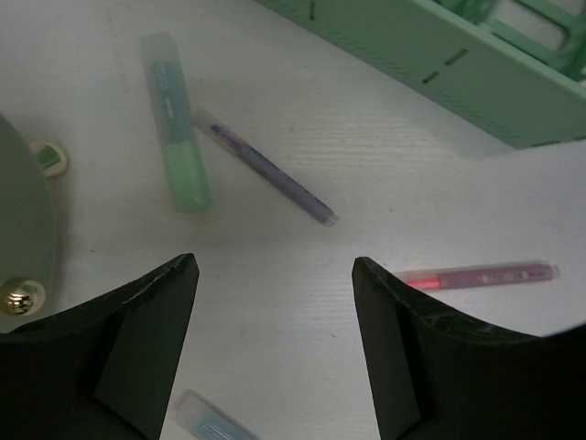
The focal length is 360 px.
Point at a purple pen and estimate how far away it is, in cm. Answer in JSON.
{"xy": [270, 169], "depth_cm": 24.5}
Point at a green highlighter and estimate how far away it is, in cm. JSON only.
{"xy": [175, 137], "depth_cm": 23.8}
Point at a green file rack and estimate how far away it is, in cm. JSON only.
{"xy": [439, 47], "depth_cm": 17.5}
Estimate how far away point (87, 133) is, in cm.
25.4
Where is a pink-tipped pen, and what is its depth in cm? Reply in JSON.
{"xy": [481, 276], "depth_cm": 24.5}
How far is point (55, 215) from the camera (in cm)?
26.3
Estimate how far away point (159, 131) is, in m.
0.25
